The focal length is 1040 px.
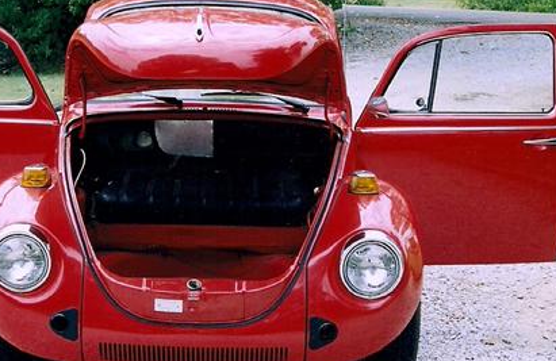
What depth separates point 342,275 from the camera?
4.16 m

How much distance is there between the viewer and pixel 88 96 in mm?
4728

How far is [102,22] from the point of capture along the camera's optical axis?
4.57 meters

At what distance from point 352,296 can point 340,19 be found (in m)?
19.0

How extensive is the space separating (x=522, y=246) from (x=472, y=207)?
12.3 inches

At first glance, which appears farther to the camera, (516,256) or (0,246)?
(516,256)

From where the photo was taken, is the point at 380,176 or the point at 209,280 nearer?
the point at 209,280

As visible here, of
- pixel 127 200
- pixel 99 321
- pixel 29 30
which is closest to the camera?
pixel 99 321

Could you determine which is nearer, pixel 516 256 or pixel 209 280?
pixel 209 280

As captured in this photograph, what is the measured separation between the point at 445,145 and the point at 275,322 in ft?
4.56

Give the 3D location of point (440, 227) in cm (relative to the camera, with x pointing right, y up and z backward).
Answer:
(78, -23, -503)

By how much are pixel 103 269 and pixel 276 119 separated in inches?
43.8

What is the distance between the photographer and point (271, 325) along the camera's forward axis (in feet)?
13.3

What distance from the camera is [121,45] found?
4290 mm

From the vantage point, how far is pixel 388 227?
169 inches

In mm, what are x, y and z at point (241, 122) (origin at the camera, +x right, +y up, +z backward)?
(-178, 283, -5059)

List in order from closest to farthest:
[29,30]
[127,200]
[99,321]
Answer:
[99,321]
[127,200]
[29,30]

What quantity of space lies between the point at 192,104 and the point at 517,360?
6.54 ft

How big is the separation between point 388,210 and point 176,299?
100 cm

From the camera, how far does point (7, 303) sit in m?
4.13

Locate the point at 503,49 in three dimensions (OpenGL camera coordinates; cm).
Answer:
(189, 110, -877)

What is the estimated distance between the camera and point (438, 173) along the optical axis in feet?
16.3

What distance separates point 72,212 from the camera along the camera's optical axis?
4.28 metres
